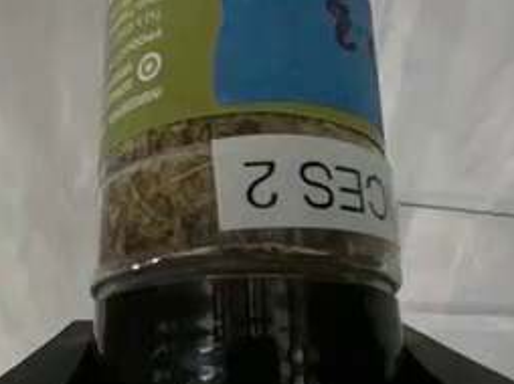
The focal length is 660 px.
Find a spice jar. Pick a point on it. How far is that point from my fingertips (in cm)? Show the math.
Where the fingertips would meet: pixel (240, 349), depth ≈ 11.0 cm
Spice jar: pixel (247, 255), depth ≈ 7.7 cm
Forward = object depth - fingertip depth = 7.7 - 11.0 = -3.3 cm
Right of the fingertips ≈ -0.2 cm
Down from the fingertips ≈ -1.7 cm
Distance = √(forward² + right² + down²) = √((-3.3)² + (-0.2)² + (-1.7)²) = 3.7 cm
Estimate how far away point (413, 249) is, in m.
0.223
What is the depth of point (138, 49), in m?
0.090
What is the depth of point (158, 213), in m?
0.081
